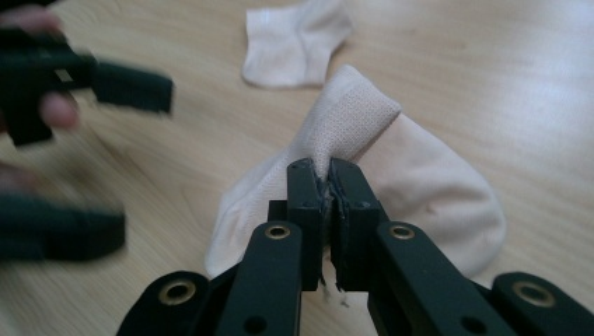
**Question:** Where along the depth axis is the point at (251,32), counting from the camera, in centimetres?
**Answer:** 26.2 centimetres.

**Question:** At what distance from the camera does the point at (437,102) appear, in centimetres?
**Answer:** 21.3 centimetres.

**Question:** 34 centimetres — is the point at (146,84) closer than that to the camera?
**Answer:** Yes.

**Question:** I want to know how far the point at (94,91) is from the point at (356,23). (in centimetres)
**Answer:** 22.1 centimetres.

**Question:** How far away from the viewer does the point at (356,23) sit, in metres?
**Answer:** 0.278 metres.

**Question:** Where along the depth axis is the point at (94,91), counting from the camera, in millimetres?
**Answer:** 160 millimetres.

